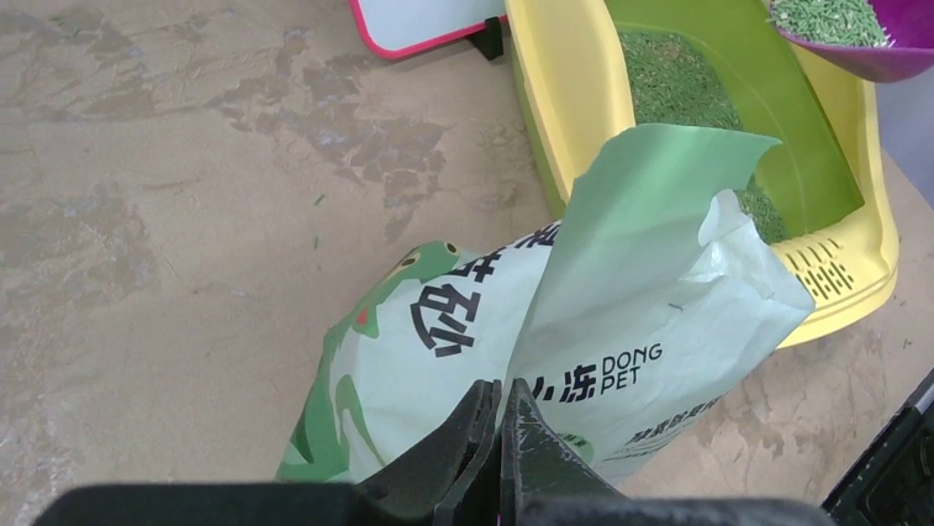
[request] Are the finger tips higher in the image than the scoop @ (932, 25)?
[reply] No.
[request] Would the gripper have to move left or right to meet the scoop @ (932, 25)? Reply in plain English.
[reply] To line up with the scoop @ (932, 25), the gripper must shift right.
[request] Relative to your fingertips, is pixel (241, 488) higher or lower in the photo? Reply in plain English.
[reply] In the photo, pixel (241, 488) appears lower than the fingertips.
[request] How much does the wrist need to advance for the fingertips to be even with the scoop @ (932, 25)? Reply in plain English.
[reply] The axial distance from the jaws to the scoop @ (932, 25) is 0.227m.
